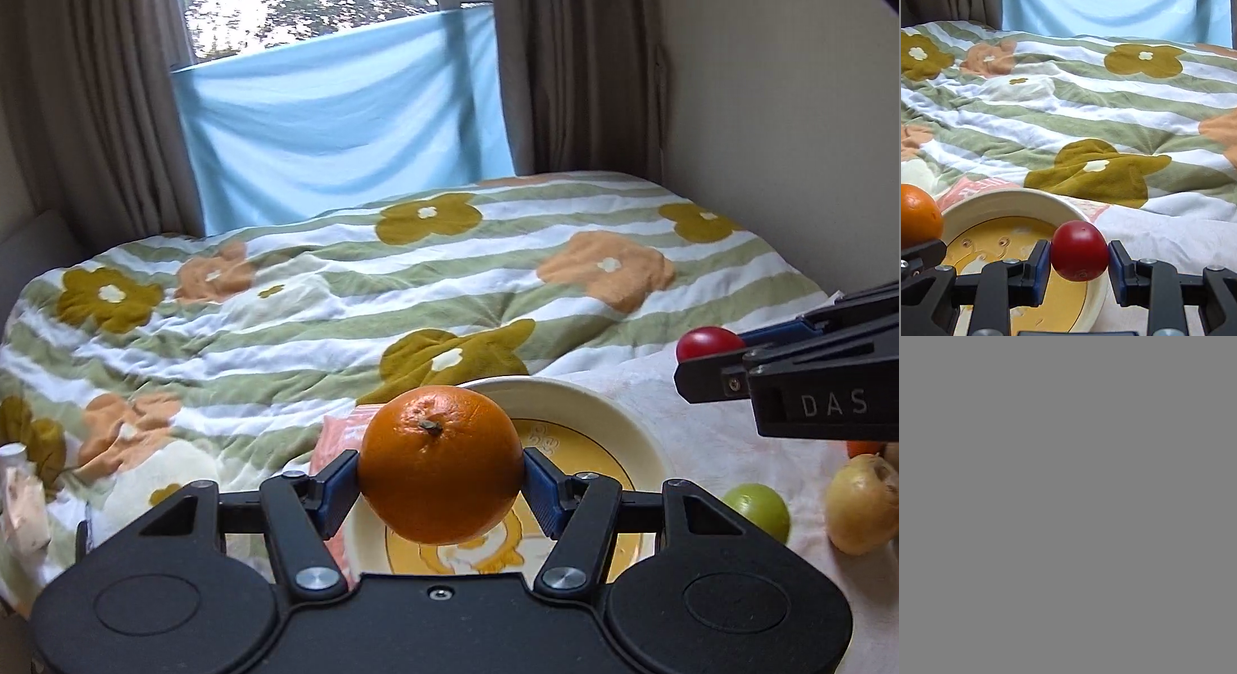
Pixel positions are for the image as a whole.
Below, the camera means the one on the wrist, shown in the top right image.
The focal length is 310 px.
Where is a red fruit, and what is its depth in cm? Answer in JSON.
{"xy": [1080, 256], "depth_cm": 13.1}
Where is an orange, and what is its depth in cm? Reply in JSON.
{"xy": [903, 221], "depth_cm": 17.0}
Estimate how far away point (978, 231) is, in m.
0.325
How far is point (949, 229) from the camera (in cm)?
31.4
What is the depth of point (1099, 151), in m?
0.698
